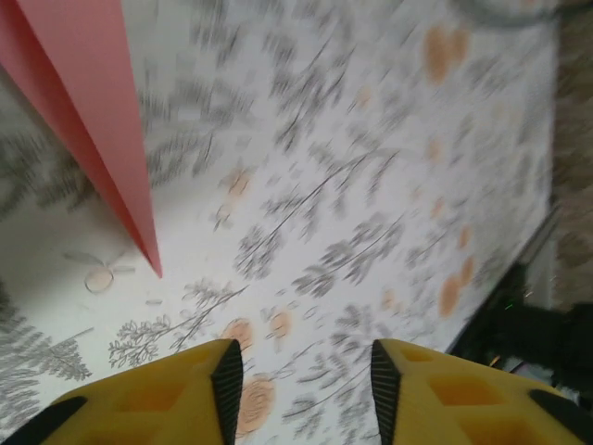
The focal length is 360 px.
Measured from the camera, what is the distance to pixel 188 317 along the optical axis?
14.4cm

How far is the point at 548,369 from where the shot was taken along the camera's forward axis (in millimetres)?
353

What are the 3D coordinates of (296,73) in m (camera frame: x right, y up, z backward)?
(-0.001, 0.070, -0.169)

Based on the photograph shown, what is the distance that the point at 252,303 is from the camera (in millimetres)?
167

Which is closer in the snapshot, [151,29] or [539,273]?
[151,29]

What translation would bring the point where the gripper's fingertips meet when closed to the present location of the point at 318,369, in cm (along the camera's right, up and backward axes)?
(0.9, -4.9, -11.3)

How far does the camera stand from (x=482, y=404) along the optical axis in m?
0.066

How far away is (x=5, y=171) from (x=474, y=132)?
336mm

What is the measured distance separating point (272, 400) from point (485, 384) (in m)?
0.140

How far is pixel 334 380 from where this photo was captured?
218 millimetres

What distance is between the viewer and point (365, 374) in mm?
242

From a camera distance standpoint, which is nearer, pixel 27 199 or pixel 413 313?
pixel 27 199

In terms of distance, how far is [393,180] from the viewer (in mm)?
238

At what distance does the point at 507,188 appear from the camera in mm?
405

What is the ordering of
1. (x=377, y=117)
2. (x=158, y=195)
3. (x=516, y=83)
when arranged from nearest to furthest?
(x=158, y=195) < (x=377, y=117) < (x=516, y=83)

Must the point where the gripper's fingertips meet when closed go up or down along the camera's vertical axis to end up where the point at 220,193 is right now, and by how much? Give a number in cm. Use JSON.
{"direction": "up", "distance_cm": 4.7}

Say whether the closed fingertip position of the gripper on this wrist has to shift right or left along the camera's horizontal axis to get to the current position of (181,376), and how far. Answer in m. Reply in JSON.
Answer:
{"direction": "left", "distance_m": 0.025}

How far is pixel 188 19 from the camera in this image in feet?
0.428

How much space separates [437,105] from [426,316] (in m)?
0.168

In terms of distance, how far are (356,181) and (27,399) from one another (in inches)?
6.80

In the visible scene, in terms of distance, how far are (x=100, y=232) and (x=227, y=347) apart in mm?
66

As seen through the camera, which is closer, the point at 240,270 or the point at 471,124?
the point at 240,270

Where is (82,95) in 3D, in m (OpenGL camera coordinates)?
(-0.067, 0.039, -0.110)

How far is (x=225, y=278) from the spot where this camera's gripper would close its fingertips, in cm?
7.1

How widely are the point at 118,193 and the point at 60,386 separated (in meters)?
0.065

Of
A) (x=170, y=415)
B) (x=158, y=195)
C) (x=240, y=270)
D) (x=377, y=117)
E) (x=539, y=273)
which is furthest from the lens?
(x=539, y=273)

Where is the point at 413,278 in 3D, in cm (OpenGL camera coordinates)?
(8.7, -4.2, -27.4)
